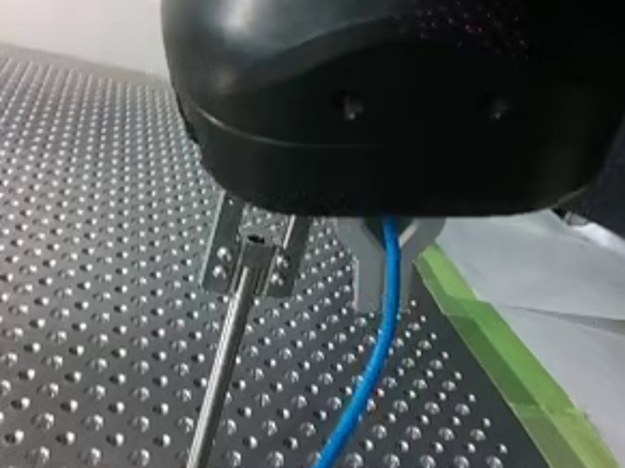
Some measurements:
* **straight-line distance the point at (x=3, y=299) to the thin plain post at (x=222, y=381) (cm):** 17.5
* **straight-line distance the point at (x=46, y=273) to the point at (x=162, y=361) (cm):** 9.7
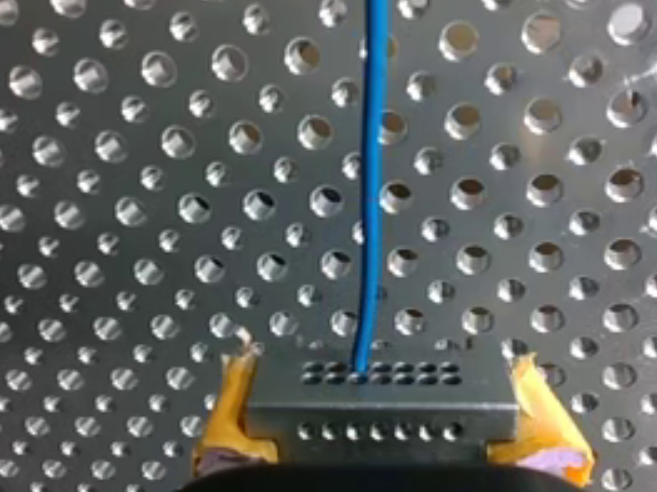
* **straight-line distance the point at (x=216, y=26) to the grey connector at (x=375, y=390) (cm):** 11.6
* **straight-line distance the point at (x=445, y=121) to the point at (x=121, y=343) (cm):** 13.1
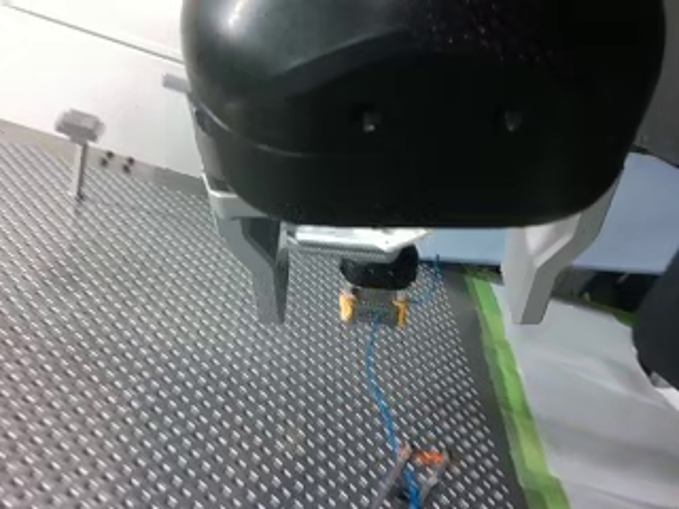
* **straight-line distance the point at (x=652, y=291) to the point at (x=158, y=293) (cm):** 74.7
* **straight-line distance the point at (x=166, y=376) to the point at (x=119, y=463) (cm):** 11.0
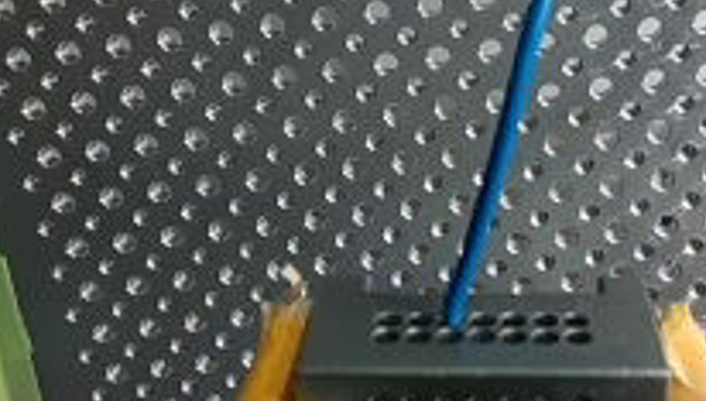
* **straight-line distance the point at (x=508, y=231) to the point at (x=529, y=245) (cm):** 1.0
* **straight-line distance the point at (x=193, y=210) to the point at (x=546, y=90) (cm):** 15.0
